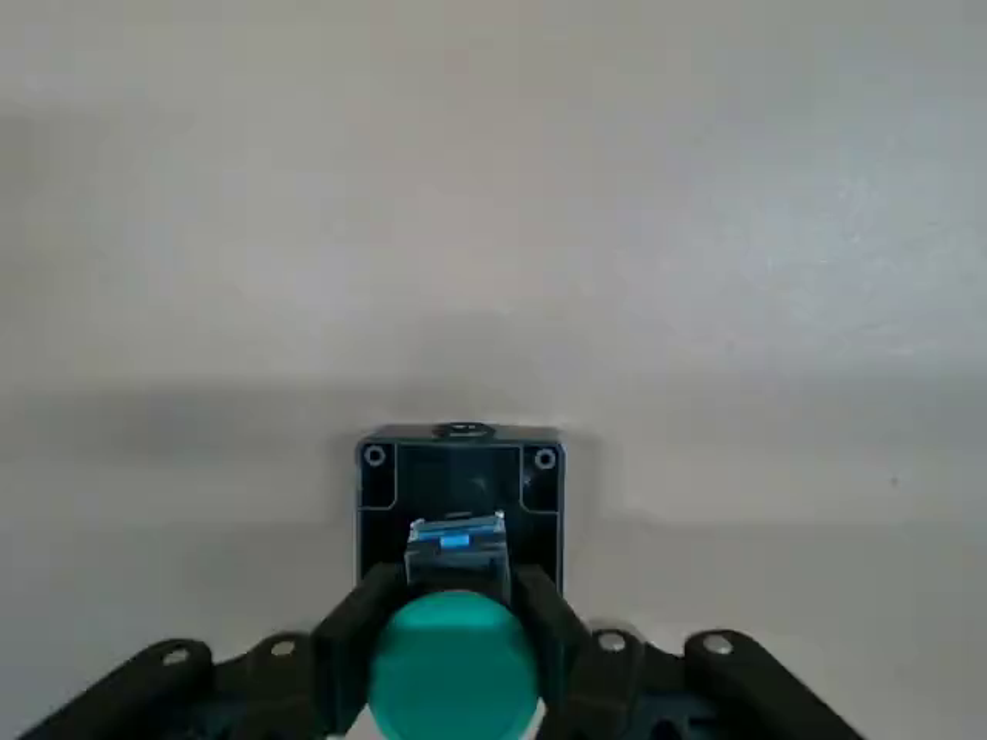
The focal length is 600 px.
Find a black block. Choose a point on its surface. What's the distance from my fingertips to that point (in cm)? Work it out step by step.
Where the fingertips would meet: at (462, 581), depth ≈ 15.6 cm
Black block: at (463, 477), depth ≈ 20.5 cm
Ahead = object depth − fingertip depth = 20.5 − 15.6 = 4.9 cm
Right of the fingertips ≈ -0.2 cm
Down from the fingertips ≈ -1.9 cm
Total distance = √(ahead² + right² + down²) = √(4.9² + (-0.2)² + (-1.9)²) = 5.3 cm
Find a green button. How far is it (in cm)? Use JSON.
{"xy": [454, 668], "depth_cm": 13.4}
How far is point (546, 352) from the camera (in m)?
0.23
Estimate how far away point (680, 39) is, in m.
0.22
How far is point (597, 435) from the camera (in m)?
0.23
